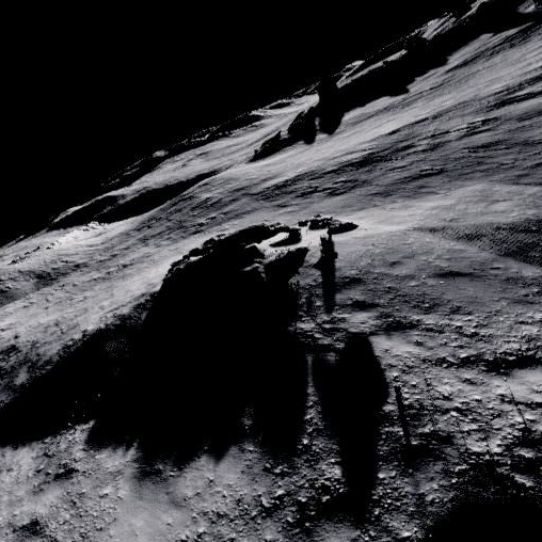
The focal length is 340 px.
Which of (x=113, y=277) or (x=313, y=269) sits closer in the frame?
(x=313, y=269)

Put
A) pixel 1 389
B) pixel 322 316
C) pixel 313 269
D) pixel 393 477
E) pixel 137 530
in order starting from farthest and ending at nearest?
pixel 1 389
pixel 313 269
pixel 322 316
pixel 137 530
pixel 393 477

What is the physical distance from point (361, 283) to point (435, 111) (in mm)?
20745

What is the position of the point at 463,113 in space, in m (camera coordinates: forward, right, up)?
(20.74, 11.17, 9.26)

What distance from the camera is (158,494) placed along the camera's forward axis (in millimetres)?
5952

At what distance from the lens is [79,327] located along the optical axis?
13451 mm

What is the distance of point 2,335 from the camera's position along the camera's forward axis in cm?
1961

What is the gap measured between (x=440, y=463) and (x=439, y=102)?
2892cm

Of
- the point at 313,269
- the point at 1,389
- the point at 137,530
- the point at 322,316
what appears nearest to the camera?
the point at 137,530

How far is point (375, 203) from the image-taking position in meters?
14.6

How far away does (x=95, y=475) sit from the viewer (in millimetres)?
6768

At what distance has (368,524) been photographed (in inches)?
179

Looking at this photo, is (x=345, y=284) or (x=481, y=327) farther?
(x=345, y=284)

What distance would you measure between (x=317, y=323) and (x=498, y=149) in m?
12.0

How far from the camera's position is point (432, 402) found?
582 centimetres

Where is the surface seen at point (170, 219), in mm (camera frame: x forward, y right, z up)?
(28629, -8734, 4494)

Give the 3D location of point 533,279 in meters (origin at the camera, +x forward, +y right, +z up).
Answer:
(8.41, 6.04, -0.16)

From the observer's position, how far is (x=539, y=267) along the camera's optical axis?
870 cm

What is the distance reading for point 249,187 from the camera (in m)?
25.8

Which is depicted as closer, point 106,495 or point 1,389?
point 106,495

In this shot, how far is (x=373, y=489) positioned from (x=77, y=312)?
16734 mm

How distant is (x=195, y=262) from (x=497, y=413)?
363 inches

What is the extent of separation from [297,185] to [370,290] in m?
13.2
